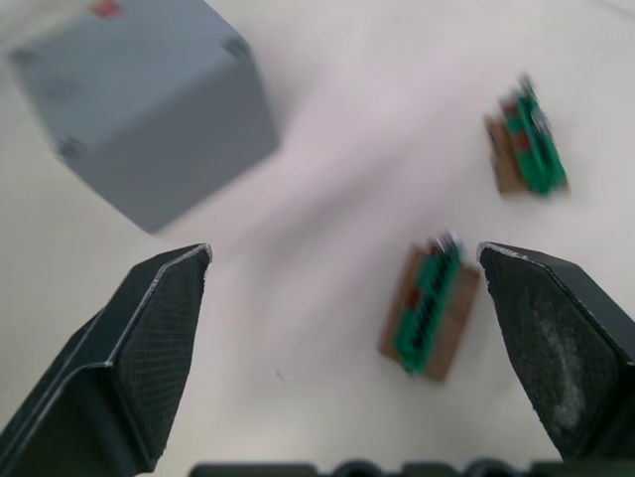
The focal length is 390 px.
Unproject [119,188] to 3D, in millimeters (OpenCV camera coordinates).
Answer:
(-74, -17, 142)

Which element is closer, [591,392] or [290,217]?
[591,392]

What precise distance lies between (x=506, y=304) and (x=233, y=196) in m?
0.119

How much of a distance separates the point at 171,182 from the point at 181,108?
34 mm

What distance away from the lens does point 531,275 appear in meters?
0.079

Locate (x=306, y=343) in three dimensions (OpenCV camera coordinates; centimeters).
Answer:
(-0.5, 3.8, 13.8)

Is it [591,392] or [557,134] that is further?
[557,134]

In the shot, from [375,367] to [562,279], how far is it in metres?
0.076

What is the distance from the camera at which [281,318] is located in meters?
0.142

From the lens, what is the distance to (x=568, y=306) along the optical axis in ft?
0.222

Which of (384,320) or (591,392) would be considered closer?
(591,392)

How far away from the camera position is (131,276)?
7.4 cm

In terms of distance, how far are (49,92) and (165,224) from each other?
0.064 meters

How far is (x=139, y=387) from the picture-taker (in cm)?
6.3

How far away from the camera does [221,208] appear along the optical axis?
168mm

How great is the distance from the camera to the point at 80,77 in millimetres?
139

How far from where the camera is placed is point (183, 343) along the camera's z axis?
82mm

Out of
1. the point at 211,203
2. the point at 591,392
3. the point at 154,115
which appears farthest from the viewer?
the point at 211,203

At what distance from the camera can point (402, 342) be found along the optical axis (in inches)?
5.08

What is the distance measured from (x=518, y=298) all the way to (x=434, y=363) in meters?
0.052

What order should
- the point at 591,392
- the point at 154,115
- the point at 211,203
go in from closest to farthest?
the point at 591,392, the point at 154,115, the point at 211,203

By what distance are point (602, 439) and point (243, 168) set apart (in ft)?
0.499

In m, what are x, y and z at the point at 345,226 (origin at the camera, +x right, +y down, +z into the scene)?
(0.011, -0.004, 0.157)
